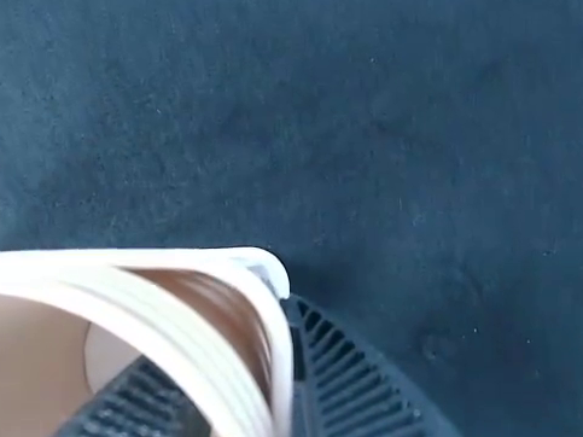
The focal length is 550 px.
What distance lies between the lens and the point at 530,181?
0.24 metres

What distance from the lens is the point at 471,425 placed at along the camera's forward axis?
235 millimetres

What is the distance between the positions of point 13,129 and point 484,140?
20.8cm

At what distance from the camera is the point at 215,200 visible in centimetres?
24.2

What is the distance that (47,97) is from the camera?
0.807 ft

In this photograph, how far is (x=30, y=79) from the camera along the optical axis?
0.25 meters

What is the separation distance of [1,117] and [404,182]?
18.1 centimetres

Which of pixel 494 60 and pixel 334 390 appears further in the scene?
pixel 494 60

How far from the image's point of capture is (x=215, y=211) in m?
0.24

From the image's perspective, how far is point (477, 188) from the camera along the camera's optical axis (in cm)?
24.1

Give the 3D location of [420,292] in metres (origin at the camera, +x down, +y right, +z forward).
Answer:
(0.032, 0.056, 0.239)

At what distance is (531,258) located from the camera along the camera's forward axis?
239 mm

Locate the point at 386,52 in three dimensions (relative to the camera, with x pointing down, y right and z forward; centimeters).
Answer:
(-7.3, 4.2, 24.5)

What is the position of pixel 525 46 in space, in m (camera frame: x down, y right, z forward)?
(-0.075, 0.102, 0.244)

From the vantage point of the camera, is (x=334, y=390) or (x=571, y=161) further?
(x=571, y=161)

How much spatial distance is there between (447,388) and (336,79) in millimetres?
143

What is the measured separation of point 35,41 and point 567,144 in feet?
0.78

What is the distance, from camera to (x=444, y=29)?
0.24 m

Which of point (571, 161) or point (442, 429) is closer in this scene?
point (442, 429)

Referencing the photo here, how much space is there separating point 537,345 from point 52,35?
25.3 centimetres

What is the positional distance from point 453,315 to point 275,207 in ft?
0.30
